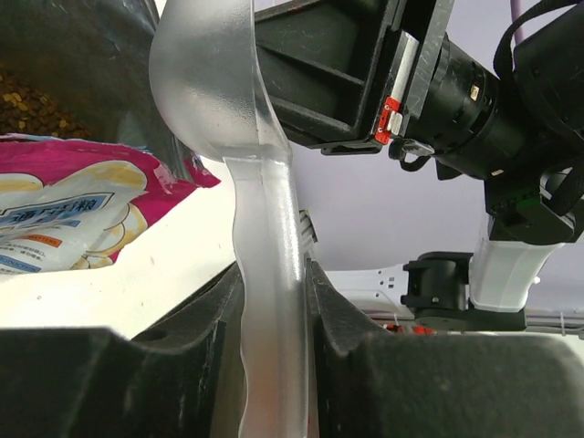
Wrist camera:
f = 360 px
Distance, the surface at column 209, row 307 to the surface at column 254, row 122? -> Roughly 67 mm
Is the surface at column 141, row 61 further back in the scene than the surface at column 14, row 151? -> Yep
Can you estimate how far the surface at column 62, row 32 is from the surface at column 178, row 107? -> Roughly 207 mm
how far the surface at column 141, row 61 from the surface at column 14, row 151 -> Roughly 129 mm
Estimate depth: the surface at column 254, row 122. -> Roughly 126 mm
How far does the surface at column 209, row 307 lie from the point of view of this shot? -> Roughly 94 mm
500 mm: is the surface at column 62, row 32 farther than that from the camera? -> Nope
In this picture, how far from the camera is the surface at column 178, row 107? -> Roughly 131 mm
